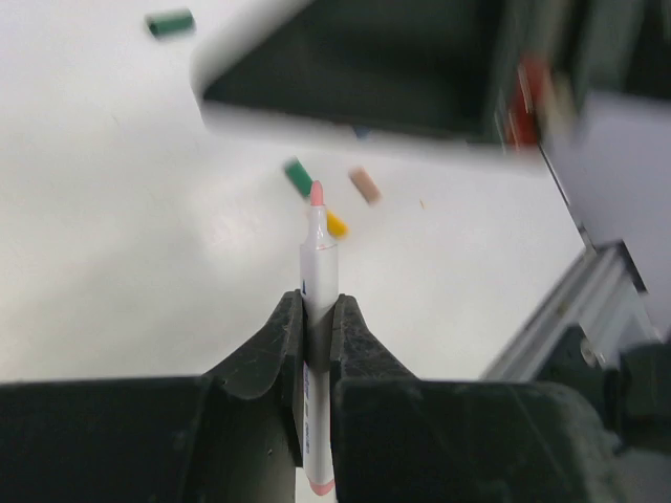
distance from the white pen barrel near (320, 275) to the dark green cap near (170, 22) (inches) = 10
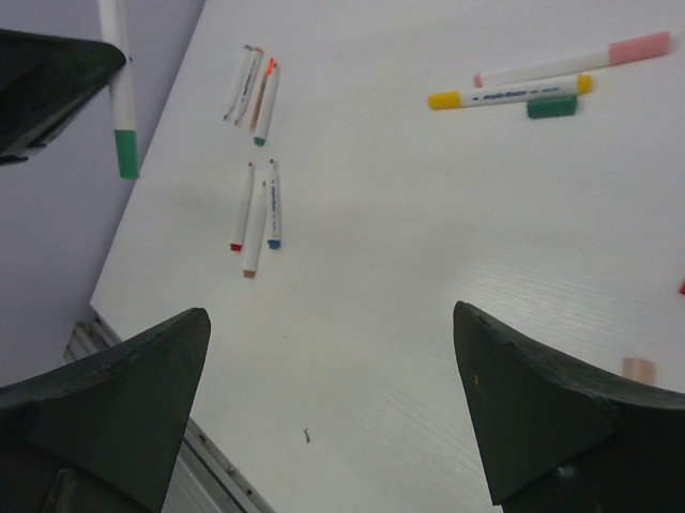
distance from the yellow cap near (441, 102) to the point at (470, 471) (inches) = 11
